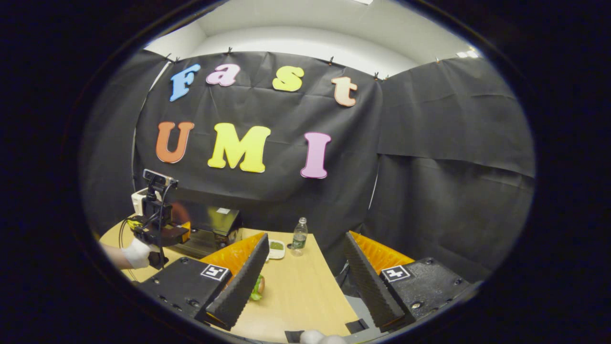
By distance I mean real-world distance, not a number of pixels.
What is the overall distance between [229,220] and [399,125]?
1092mm

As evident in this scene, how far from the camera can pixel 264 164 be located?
2.771ft

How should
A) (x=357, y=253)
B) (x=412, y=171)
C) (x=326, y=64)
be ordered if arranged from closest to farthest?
(x=357, y=253) < (x=412, y=171) < (x=326, y=64)

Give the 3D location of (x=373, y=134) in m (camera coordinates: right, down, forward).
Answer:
(0.470, -0.325, 0.965)

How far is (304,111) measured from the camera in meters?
0.864

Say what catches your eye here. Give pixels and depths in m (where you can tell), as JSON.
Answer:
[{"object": "small dish", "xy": [277, 248], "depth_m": 0.655}, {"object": "sandwich", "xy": [258, 286]}]

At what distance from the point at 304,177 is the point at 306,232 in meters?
0.365

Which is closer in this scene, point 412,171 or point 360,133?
point 412,171

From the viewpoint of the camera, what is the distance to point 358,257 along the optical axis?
9.8 centimetres

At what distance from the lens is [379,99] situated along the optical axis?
3.160 ft

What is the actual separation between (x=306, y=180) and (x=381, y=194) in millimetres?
501

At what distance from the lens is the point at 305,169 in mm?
882

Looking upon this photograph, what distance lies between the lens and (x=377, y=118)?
0.965 meters

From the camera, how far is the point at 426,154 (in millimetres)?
612

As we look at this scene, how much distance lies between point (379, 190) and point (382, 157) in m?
0.251

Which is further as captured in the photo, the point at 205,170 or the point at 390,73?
the point at 390,73

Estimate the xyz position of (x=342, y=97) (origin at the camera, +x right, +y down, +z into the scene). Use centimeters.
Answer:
(24.2, -59.7, 90.4)

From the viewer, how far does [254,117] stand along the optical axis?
0.806m
